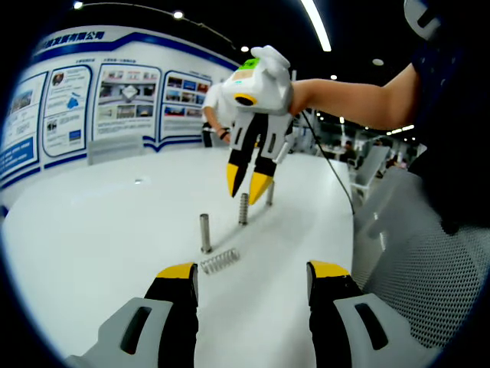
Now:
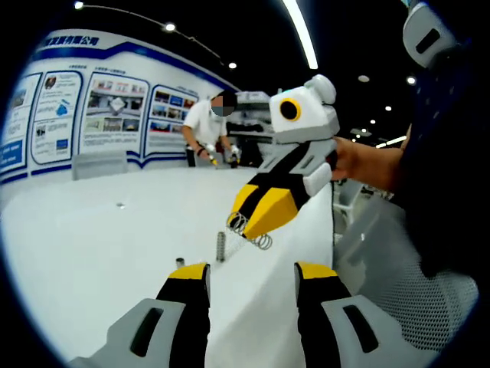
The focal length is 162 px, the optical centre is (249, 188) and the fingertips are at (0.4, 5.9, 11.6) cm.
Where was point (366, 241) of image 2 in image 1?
[381, 218]
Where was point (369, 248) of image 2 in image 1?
[386, 220]
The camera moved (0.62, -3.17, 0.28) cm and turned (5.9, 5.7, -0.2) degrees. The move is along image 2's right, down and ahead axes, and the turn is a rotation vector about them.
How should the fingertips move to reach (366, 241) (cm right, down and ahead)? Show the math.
Same point in image 1: (381, 218)
Lens distortion: too large to triangulate
Estimated depth ≈ 24.4 cm
Right of the camera ≈ 22.9 cm
Down from the camera ≈ 10.3 cm
Offset = (right, down, depth) - fingertips = (22.9, 10.3, 24.4) - (0.4, 5.9, 11.6) = (22.5, 4.4, 12.8) cm
Would the fingertips close on that exact spot? no
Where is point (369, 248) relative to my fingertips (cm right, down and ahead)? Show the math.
Same point in image 1: (386, 220)
Lens distortion: too large to triangulate
Estimated depth ≈ 22.0 cm
Right of the camera ≈ 21.8 cm
Down from the camera ≈ 11.0 cm
Offset = (right, down, depth) - fingertips = (21.8, 11.0, 22.0) - (0.4, 5.9, 11.6) = (21.4, 5.1, 10.4) cm
Would the fingertips close on that exact spot? no
